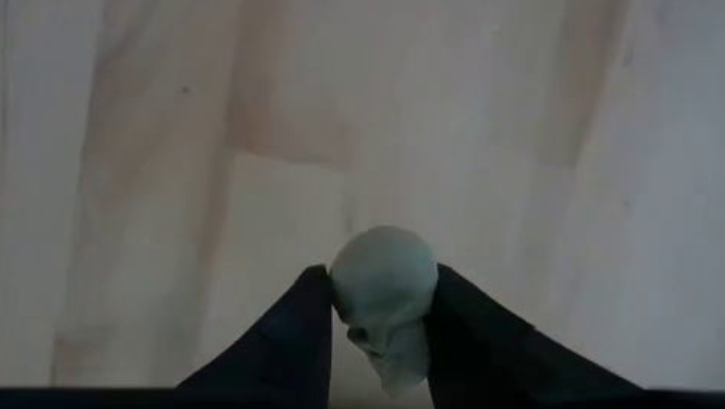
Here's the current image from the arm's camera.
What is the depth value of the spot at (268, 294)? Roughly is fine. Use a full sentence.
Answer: Seen from the camera, the spot at (268, 294) lies at a depth of 18 cm.
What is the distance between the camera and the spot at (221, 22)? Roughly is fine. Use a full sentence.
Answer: The spot at (221, 22) lies at roughly 16 cm from the camera.
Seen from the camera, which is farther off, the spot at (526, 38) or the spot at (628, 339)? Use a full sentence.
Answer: When the spot at (526, 38) and the spot at (628, 339) are compared by camera distance, the farther is the spot at (628, 339).
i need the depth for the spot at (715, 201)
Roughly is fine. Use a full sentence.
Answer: The depth of the spot at (715, 201) is 22 cm.
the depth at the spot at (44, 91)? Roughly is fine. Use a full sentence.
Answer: From where the picture was taken, the spot at (44, 91) is about 15 cm away.
